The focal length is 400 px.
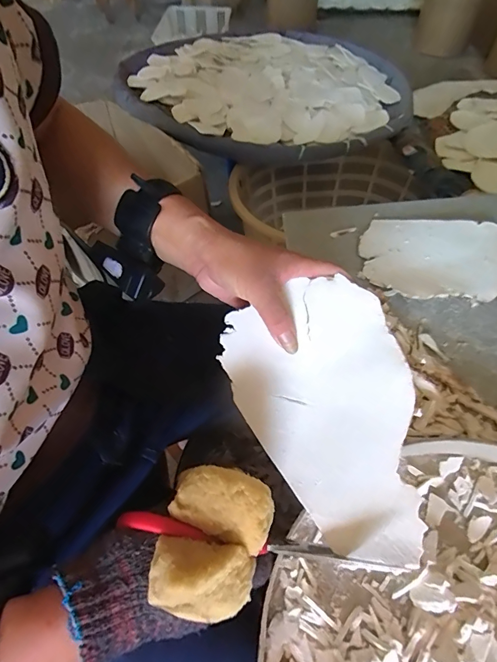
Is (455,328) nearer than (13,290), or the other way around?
(13,290)

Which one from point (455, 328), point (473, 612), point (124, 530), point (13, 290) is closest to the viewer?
point (13, 290)

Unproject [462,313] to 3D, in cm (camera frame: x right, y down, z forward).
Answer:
(24.2, -1.9, 45.1)

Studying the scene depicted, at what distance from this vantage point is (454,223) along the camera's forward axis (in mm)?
525

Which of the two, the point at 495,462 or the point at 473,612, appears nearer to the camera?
the point at 473,612

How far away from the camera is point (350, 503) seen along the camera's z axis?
276 millimetres

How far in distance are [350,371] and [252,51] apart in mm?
1588

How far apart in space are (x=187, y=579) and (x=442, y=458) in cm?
25.5

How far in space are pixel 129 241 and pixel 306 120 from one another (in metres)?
0.988

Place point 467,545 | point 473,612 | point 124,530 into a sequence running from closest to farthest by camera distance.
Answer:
point 124,530, point 473,612, point 467,545

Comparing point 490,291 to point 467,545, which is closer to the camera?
point 467,545

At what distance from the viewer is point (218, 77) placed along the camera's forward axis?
131.6cm

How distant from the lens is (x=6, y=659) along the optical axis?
199 mm

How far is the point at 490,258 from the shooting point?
1.601ft

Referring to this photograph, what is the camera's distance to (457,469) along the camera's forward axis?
349mm

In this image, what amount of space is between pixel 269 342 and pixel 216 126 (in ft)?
3.189

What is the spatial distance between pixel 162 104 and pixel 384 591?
1.269 m

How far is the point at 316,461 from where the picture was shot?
291mm

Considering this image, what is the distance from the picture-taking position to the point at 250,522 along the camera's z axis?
0.224 metres

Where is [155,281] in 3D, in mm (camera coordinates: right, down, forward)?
(-83, -44, 357)

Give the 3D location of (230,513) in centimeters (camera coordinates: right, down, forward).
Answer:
(-1.0, 10.3, 22.6)

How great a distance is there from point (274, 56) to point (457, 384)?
4.868 feet

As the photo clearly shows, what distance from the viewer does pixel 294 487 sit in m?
0.284
